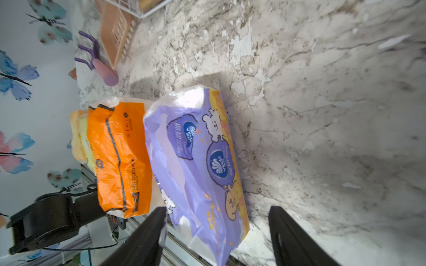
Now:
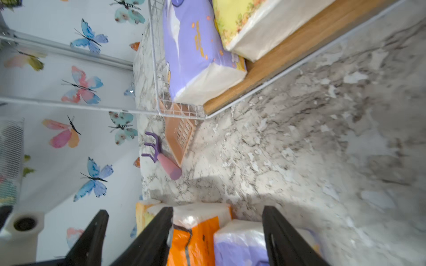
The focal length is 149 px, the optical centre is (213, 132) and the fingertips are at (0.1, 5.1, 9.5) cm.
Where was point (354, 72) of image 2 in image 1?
out of view
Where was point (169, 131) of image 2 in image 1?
[106, 31]
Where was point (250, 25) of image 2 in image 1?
out of view
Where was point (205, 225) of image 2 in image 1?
[128, 106]
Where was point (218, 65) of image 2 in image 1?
out of view
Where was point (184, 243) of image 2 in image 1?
[105, 117]
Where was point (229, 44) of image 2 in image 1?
out of view
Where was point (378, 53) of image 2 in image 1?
out of view
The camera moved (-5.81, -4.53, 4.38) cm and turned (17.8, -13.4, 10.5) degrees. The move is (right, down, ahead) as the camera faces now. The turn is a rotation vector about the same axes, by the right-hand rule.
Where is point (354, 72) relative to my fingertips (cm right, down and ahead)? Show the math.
Same point in image 1: out of view, so can't triangulate
Depth ≈ 11.1 cm
Right of the camera ≈ 10.5 cm
Down from the camera ≈ -4.1 cm
From the fingertips = (right, down, depth) − fingertips = (10.5, -4.1, 11.1) − (0.1, 5.1, 9.5) = (10.4, -9.2, 1.6) cm
Between the fingers? no
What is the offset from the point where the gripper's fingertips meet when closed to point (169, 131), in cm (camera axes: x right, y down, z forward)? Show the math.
Same point in image 1: (106, 31)
Lens distortion: small, but non-square pixels can throw off triangulation
Depth ≈ 31.6 cm
Right of the camera = (x − centre x) × depth / focal length = (169 − 213) × 31.6 / 149 = -9.3 cm
Down from the camera = (y − centre y) × depth / focal length = (131 − 132) × 31.6 / 149 = -0.2 cm
From the fingertips = (right, down, depth) − fingertips = (-9.3, -0.2, 31.6) − (0.1, 5.1, 9.5) = (-9.4, -5.3, 22.1) cm
Between the fingers? no
